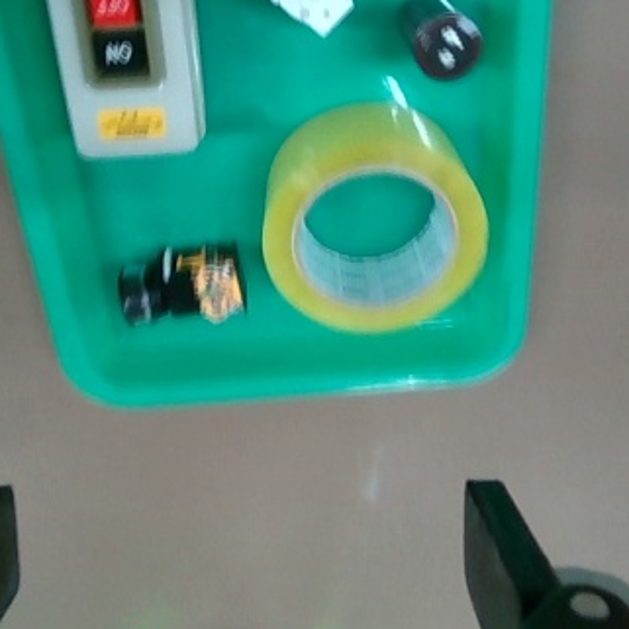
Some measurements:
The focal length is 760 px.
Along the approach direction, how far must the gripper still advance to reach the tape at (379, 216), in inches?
Only counting the approach direction, the tape at (379, 216) is forward of the fingertip plane by 10.3 inches.
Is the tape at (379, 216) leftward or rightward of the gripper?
To bring the tool in line with the tape at (379, 216), nudge it right.
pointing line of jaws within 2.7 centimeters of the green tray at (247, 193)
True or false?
false
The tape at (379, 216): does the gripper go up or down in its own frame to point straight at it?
In the gripper's own frame, the vertical direction toward the tape at (379, 216) is up.
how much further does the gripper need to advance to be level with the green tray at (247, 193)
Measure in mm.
The along-axis distance from the fingertips to the green tray at (247, 193) works out to 256 millimeters.
